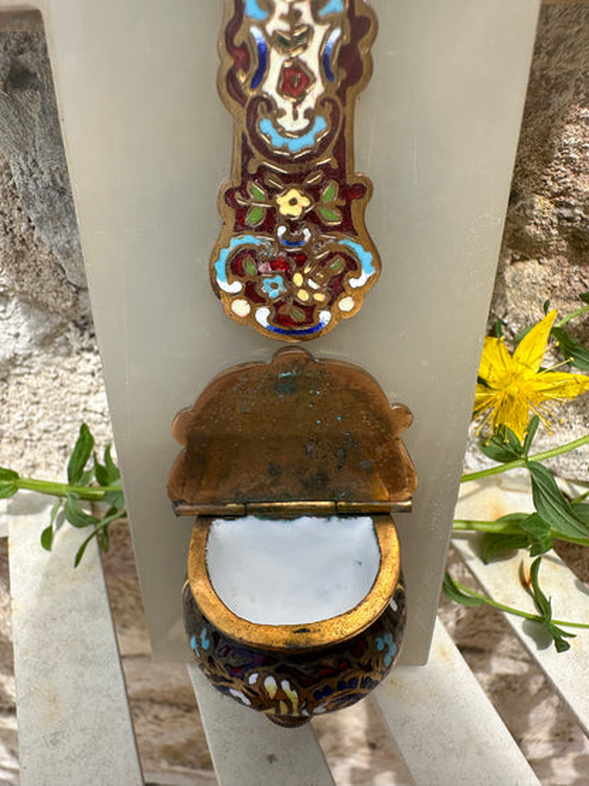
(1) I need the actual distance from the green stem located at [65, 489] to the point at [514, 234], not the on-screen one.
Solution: 0.131 meters
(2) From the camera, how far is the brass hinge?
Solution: 0.242 meters
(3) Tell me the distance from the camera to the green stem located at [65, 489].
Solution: 0.294 meters
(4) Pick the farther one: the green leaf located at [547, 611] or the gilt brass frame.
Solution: the green leaf
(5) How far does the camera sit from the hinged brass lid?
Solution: 0.239 meters
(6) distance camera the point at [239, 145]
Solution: 0.204 meters
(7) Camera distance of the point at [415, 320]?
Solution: 0.227 meters
